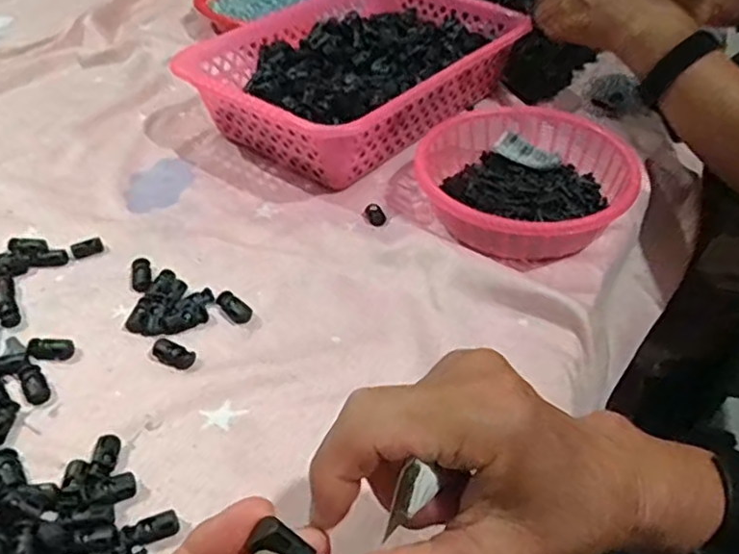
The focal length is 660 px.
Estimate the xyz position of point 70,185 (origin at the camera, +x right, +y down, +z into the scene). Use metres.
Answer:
(-0.256, -0.079, 0.582)

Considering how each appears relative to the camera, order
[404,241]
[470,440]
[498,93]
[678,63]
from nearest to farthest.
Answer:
[470,440]
[404,241]
[678,63]
[498,93]

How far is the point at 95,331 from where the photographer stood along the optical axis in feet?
1.495

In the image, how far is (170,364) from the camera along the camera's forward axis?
16.94 inches

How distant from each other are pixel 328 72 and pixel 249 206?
0.536ft

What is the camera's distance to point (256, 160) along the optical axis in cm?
60.5

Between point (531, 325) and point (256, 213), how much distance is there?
0.242 meters

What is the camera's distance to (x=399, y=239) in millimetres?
499

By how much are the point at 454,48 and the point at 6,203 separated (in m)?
0.430

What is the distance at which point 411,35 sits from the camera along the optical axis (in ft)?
2.202

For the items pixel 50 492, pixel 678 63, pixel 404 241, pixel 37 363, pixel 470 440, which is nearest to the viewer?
pixel 470 440

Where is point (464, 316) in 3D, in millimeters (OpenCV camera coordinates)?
(66, 28, 453)

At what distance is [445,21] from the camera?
0.700 metres

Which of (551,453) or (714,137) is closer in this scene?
(551,453)

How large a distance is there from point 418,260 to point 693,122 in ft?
0.858

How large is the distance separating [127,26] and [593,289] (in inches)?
25.26

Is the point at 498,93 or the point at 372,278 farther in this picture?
the point at 498,93

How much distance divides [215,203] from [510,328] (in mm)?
270

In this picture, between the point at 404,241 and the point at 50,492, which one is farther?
the point at 404,241

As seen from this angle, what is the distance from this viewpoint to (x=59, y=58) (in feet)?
2.450

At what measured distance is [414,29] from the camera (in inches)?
26.70

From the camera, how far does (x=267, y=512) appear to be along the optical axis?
207 mm

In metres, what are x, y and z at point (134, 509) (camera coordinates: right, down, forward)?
(-0.126, 0.125, 0.358)
